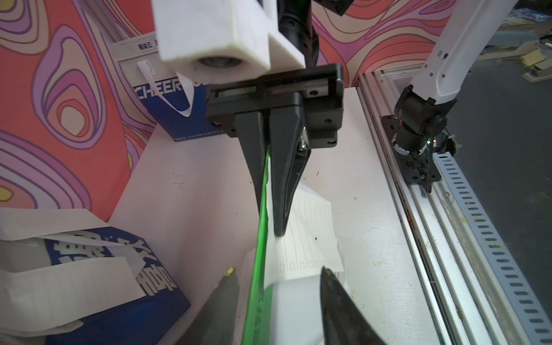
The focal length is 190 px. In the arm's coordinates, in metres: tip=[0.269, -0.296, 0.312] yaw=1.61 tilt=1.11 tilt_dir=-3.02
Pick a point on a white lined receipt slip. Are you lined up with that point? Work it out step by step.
White lined receipt slip: pixel (303, 250)
Spot straight below the gripper: (306, 310)
Offset right in the image ≈ 0.012 m
Offset up in the image ≈ 0.026 m
Image right, in the arm's axes = (cos(yaw), sin(yaw)) = (cos(1.61), sin(1.61)) = (-0.039, 0.999)
Image up, in the arm's axes = (-sin(yaw), cos(yaw)) = (-0.999, -0.039)
Move = offset right × image right + offset up × image up = 0.012 × (-0.039, 0.999) + 0.026 × (-0.999, -0.039) = (-0.026, 0.011) m
Goal = tip + move = (0.269, -0.296) + (-0.026, 0.011) = (0.243, -0.285) m
Length of the move = √((-0.026)² + 0.011²) = 0.028 m
Lined up (within 0.02 m)? 0.028 ≥ 0.02, so no
